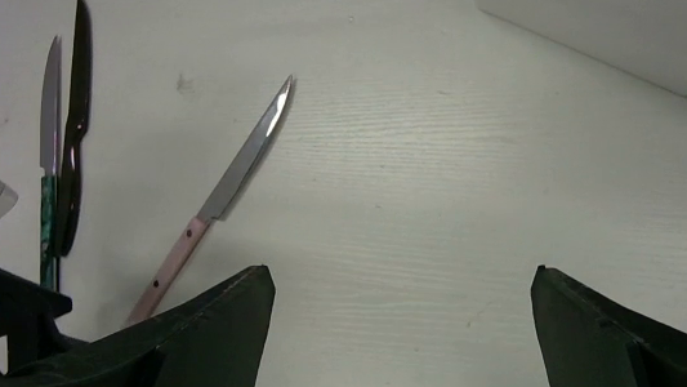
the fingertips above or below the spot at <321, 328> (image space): Above.
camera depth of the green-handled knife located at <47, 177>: 408 mm.
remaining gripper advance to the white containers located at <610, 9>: 127 mm.
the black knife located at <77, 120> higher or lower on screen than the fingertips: Higher.
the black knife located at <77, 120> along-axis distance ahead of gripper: 236 mm.
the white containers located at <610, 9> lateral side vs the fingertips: Right.
